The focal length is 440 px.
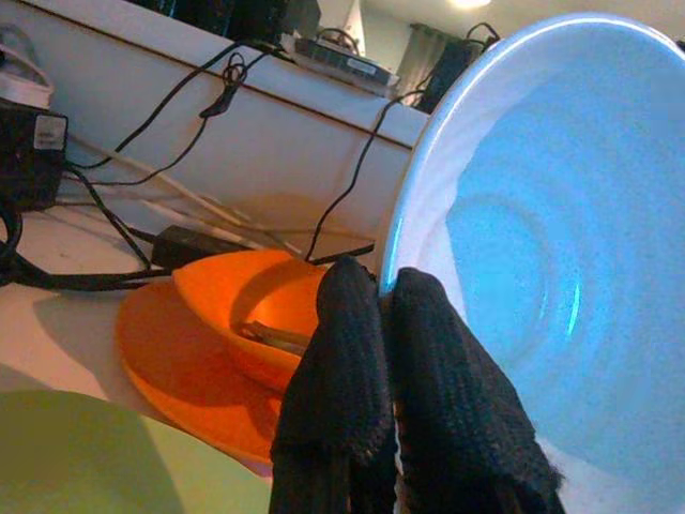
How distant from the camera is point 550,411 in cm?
15.1

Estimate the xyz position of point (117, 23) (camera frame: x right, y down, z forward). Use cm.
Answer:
(-24.0, -25.3, 44.4)

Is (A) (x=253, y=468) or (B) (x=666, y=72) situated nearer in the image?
(B) (x=666, y=72)

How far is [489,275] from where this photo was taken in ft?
0.494

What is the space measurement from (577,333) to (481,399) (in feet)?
0.388

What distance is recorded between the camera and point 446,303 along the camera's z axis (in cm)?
7.7

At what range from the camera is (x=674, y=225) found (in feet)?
0.502

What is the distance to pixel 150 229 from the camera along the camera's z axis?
19.22 inches

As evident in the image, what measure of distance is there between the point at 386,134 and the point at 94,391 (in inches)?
13.68

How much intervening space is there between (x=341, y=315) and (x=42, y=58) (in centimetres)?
57.3

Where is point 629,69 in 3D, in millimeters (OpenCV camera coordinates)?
(83, -57, 123)

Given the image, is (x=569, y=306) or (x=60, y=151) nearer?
(x=569, y=306)

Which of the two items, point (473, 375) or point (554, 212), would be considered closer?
point (473, 375)

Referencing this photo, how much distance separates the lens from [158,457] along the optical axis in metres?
0.208

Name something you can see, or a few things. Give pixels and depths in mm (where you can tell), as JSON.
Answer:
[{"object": "shallow orange bowl", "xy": [252, 311], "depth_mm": 370}, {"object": "orange plate", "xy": [183, 365]}]

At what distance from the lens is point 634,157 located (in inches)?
5.87

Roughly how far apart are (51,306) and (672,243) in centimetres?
37.5

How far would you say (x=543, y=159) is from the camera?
14.6cm
